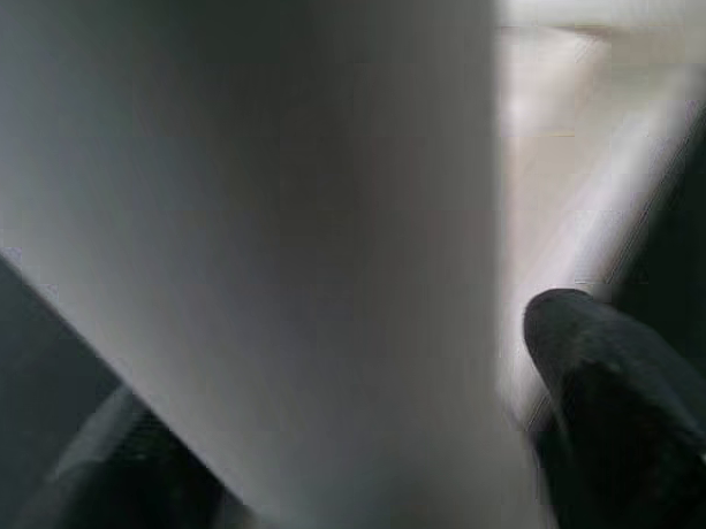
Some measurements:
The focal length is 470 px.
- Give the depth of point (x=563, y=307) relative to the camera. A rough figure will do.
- Maybe 3 inches.
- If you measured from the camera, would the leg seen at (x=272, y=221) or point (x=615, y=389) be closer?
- The nearer one is the leg seen at (x=272, y=221).
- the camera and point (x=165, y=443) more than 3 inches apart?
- No
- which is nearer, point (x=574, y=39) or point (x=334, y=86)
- Point (x=334, y=86) is in front.
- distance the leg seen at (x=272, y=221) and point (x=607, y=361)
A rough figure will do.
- roughly 2 inches
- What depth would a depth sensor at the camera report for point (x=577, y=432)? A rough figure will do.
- I'd say 3 inches.
